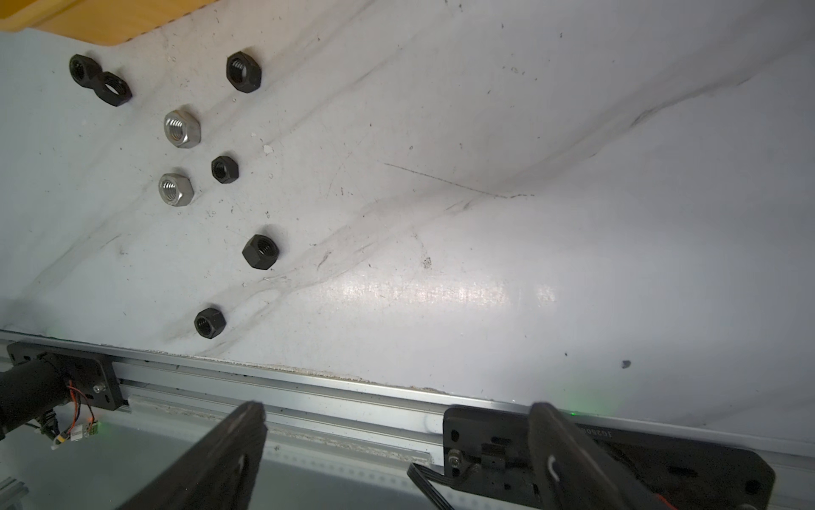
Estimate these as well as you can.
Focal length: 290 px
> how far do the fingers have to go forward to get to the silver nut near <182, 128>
6.9 in
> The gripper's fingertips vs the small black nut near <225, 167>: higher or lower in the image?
lower
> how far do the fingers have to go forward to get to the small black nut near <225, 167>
6.5 in
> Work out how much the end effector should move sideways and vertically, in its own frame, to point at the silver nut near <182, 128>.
left: 6.7 in / up: 2.8 in
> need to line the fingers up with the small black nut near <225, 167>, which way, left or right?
left
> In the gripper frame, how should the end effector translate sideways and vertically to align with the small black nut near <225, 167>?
left: 5.4 in / up: 1.8 in
